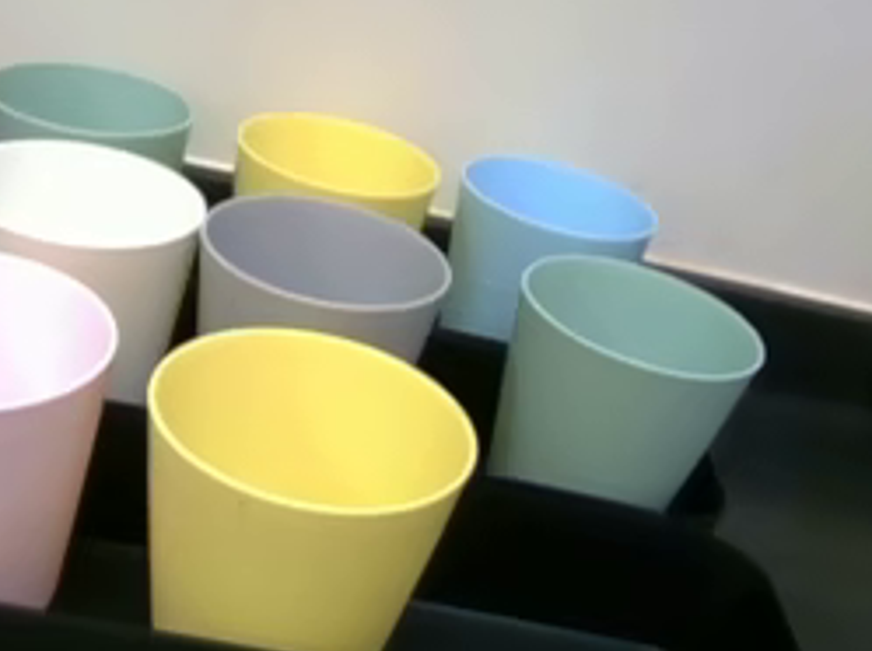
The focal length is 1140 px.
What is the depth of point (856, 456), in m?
0.493
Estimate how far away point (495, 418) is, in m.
0.370
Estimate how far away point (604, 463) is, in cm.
34.0
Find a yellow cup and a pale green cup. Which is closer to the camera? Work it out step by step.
Yellow cup: pixel (306, 432), depth: about 29.2 cm
Pale green cup: pixel (674, 337), depth: about 37.0 cm
Depths: 29.2 < 37.0
Closer: yellow cup
